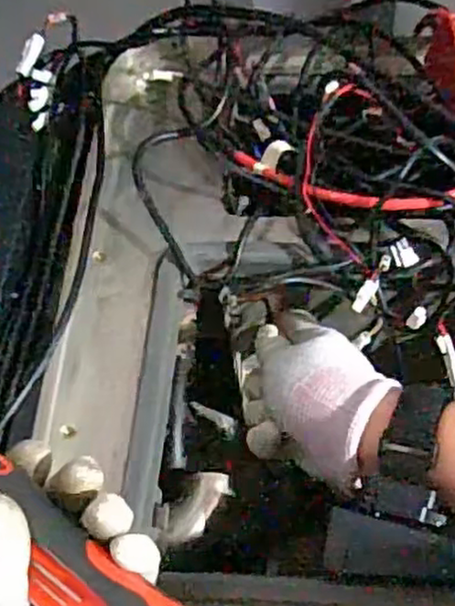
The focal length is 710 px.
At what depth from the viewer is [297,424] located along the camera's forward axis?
366 mm

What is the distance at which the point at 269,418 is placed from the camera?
1.277ft

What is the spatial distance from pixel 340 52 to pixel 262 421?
0.749 ft

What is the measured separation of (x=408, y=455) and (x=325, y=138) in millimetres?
204

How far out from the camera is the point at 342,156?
433 mm

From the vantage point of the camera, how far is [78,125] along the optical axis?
1.561 ft

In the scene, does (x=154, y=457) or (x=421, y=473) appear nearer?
(x=421, y=473)

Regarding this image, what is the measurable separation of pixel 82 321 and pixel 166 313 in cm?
5.3

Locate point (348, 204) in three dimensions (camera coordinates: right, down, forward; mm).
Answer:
(67, -52, 398)

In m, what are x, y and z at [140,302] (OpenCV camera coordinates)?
(-0.049, 0.002, 0.418)

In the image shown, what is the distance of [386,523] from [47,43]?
0.393 metres

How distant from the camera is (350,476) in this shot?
1.092 ft

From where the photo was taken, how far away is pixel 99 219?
1.482 feet

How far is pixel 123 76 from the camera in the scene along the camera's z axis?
0.494m

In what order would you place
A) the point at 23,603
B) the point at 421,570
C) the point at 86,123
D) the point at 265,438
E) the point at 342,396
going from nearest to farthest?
the point at 23,603 < the point at 421,570 < the point at 342,396 < the point at 265,438 < the point at 86,123

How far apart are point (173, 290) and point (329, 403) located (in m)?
0.115

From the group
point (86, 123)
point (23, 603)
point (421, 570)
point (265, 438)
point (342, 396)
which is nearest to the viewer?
point (23, 603)

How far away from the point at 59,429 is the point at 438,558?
207 millimetres

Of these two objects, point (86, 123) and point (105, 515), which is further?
point (86, 123)

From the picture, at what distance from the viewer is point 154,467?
36.4 cm

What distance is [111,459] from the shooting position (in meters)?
0.372

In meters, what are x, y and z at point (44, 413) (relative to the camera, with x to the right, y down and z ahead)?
(-0.097, 0.060, 0.383)

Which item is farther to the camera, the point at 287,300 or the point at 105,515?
the point at 287,300
